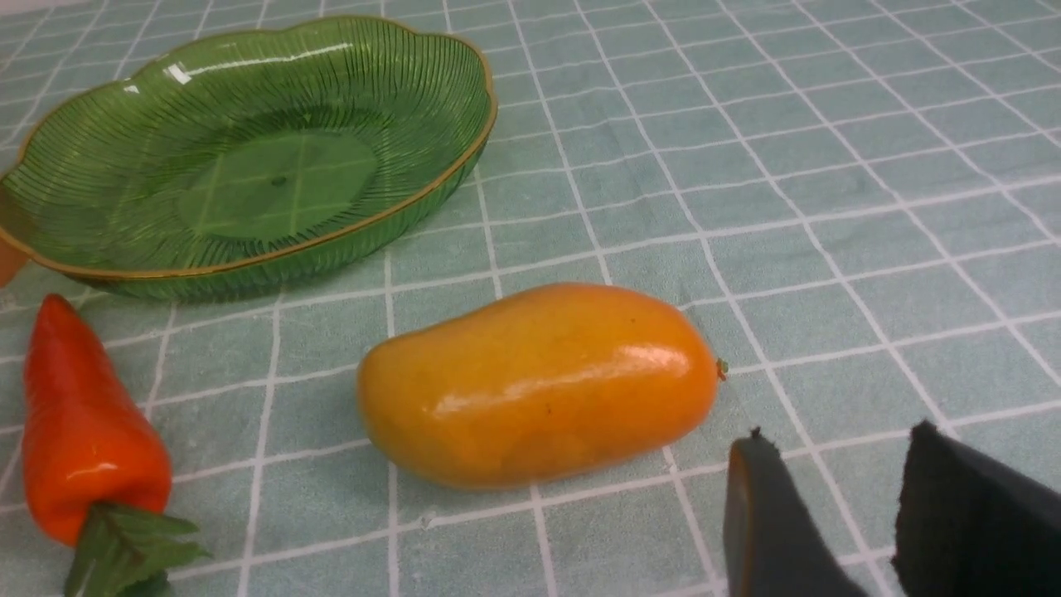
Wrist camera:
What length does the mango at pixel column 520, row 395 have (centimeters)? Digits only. 11.1
